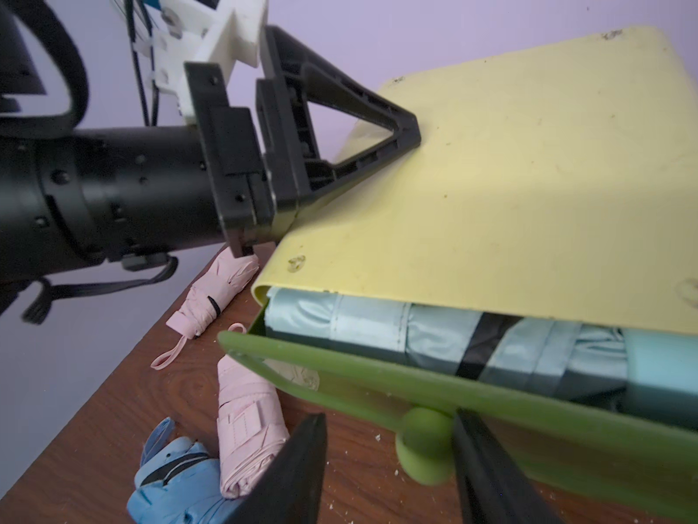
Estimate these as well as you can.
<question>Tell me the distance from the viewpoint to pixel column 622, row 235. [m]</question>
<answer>0.088 meters.</answer>
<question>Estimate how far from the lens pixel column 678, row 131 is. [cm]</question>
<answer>10.5 centimeters.</answer>
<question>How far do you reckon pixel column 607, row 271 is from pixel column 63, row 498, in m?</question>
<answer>0.572 meters.</answer>
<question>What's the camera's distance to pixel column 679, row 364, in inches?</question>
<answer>2.7 inches.</answer>
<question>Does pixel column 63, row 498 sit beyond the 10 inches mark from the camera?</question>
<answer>Yes.</answer>
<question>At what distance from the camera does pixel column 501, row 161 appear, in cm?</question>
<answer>12.9 centimeters.</answer>
